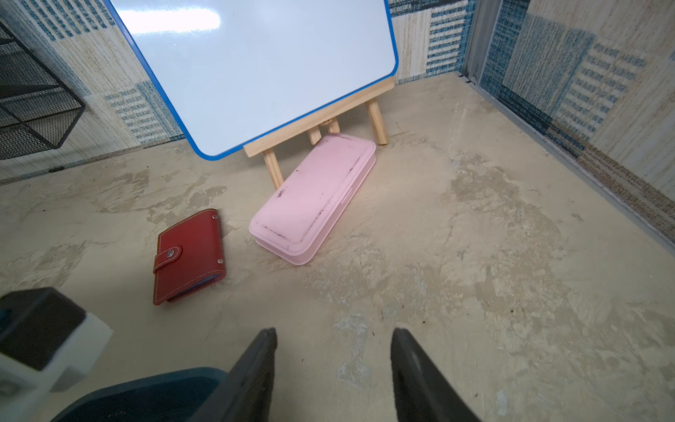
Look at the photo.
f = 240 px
**Question:** Work out how far the gripper fingertips are from the storage box located at (294, 222).
**Answer:** The gap from the gripper tips to the storage box located at (294, 222) is around 19.6 cm.

**Question:** Where is the whiteboard located at (247, 65) relative to my fingertips, in my own frame?
**Answer:** Measured from the fingertips in the gripper frame, the whiteboard located at (247, 65) lies 10.3 cm left, 10.4 cm up and 25.4 cm forward.

**Question:** Is the gripper more to the left than the red wallet located at (191, 258) is? (yes/no)
**Answer:** No.

